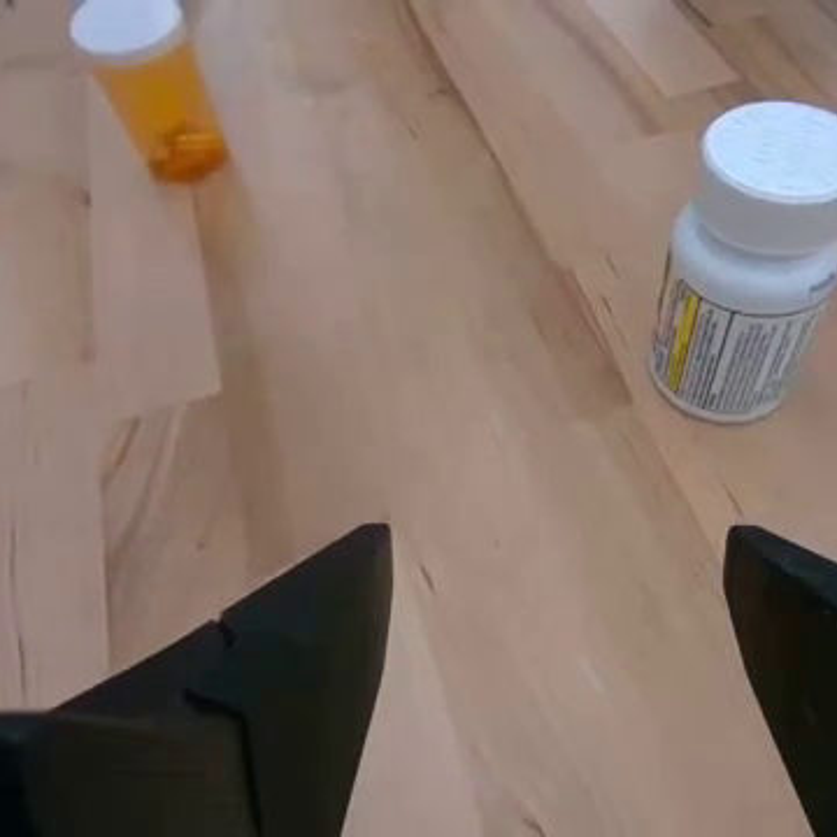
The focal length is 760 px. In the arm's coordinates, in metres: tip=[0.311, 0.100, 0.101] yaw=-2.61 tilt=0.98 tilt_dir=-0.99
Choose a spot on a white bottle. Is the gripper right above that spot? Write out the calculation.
White bottle: pixel (754, 263)
Spot straight below the gripper: (571, 744)
Gap right in the image ≈ 0.056 m
Gap up in the image ≈ 0.107 m
Image right, in the arm's axes = (cos(yaw), sin(yaw)) = (cos(-2.61), sin(-2.61)) = (-0.862, -0.507)
Image up, in the arm's axes = (-sin(yaw), cos(yaw)) = (0.507, -0.862)
Move = gap right × image right + gap up × image up = 0.056 × (-0.862, -0.507) + 0.107 × (0.507, -0.862) = (0.006, -0.121) m
New position = tip + move = (0.311, 0.100) + (0.006, -0.121) = (0.317, -0.021) m
Length of the move = √(0.006² + (-0.121)²) = 0.121 m
Lined up (within 0.02 m)? 0.121 ≥ 0.02, so no
